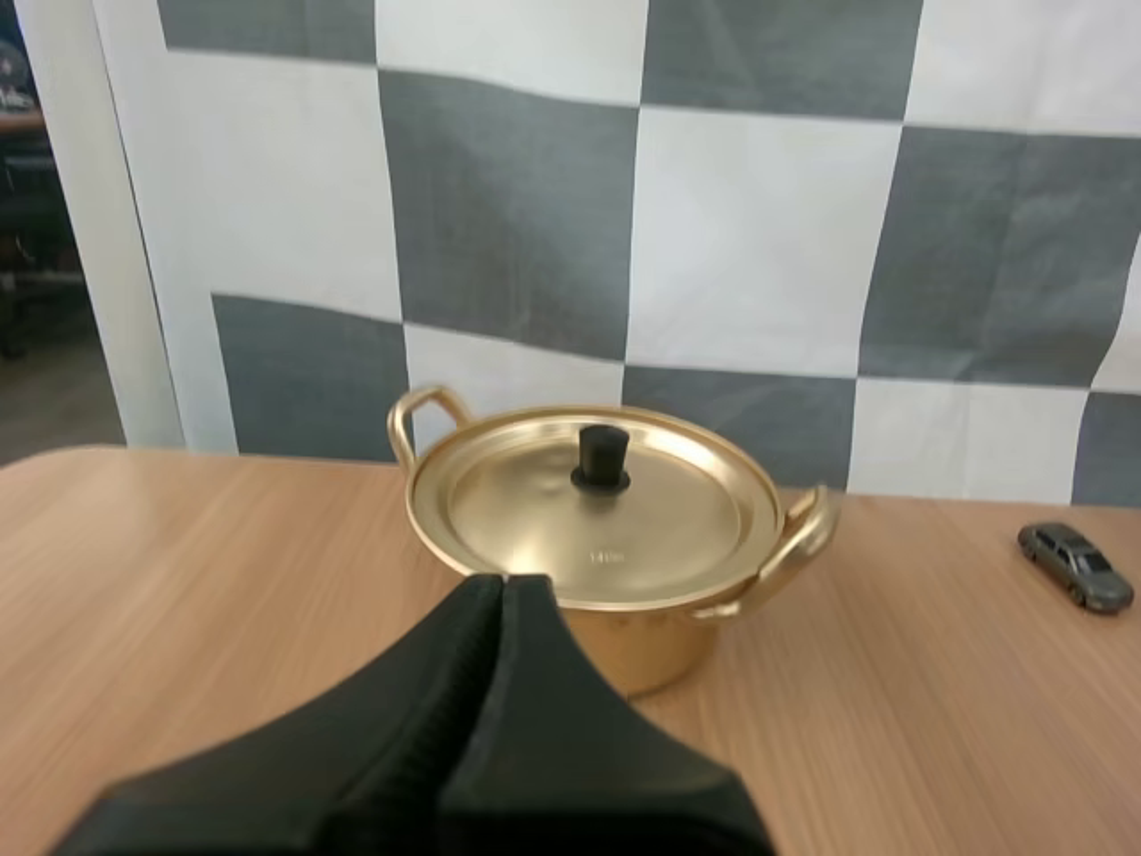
Q: To crop this photo so the black knob stays in but the car is cut off, which side should I trim from, left or right?
A: right
Q: Which side of the car, left or right as the camera sees it, would you poke so that it slides farther from the black knob?
A: left
